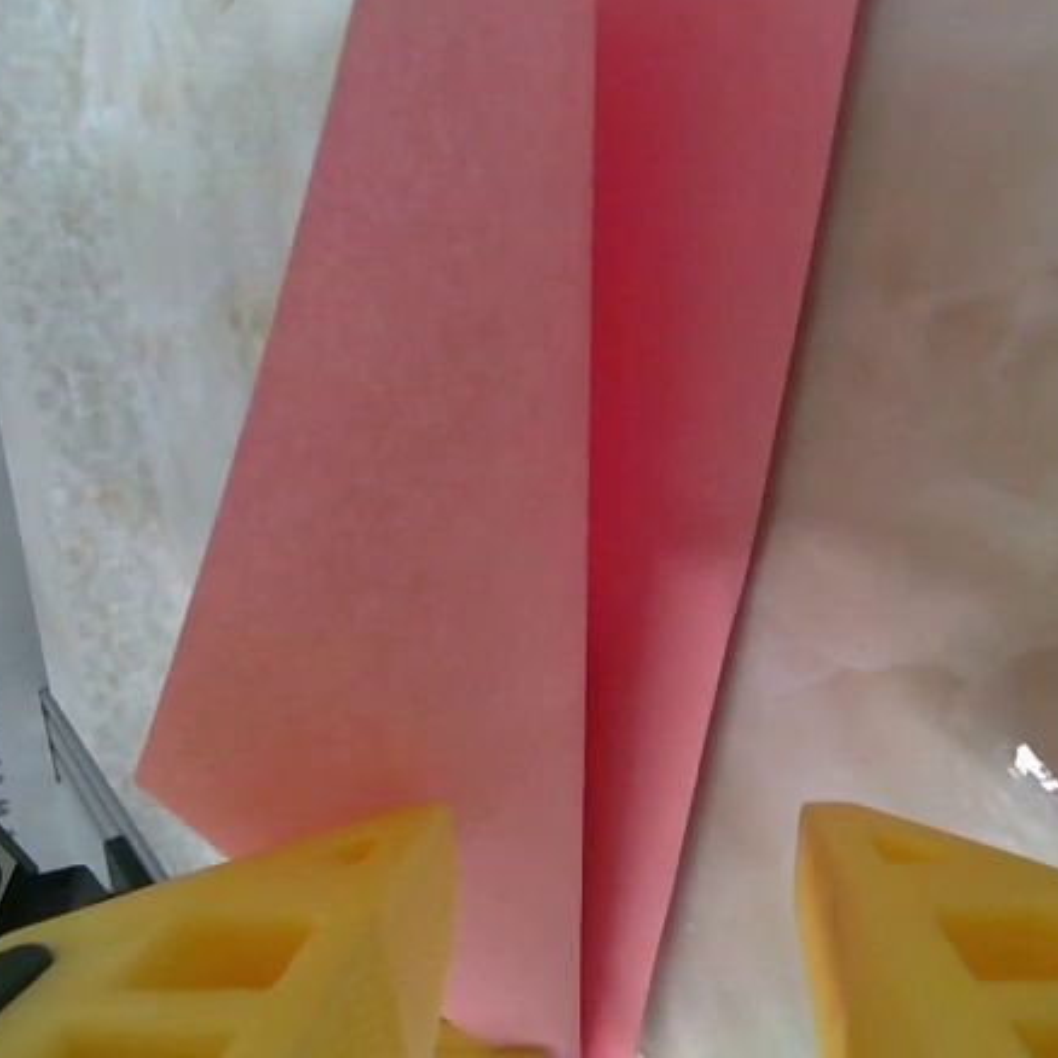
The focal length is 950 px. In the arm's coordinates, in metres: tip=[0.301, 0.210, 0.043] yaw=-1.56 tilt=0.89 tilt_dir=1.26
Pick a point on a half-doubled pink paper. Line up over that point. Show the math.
Half-doubled pink paper: pixel (322, 653)
Spot straight below the gripper: (841, 741)
Offset right in the picture ≈ -0.023 m
Offset up in the picture ≈ 0.018 m
Picture right, in the arm's axes = (cos(yaw), sin(yaw)) = (cos(-1.56), sin(-1.56)) = (0.011, -1.000)
Picture up, in the arm's axes = (-sin(yaw), cos(yaw)) = (1.000, 0.011)
Move = offset right × picture right + offset up × picture up = -0.023 × (0.011, -1.000) + 0.018 × (1.000, 0.011) = (0.018, 0.023) m
Target = tip + move = (0.301, 0.210) + (0.018, 0.023) = (0.319, 0.233) m
Length of the move = √(0.018² + 0.023²) = 0.029 m
Already lined up (within 0.02 m)? 0.029 ≥ 0.02, so no
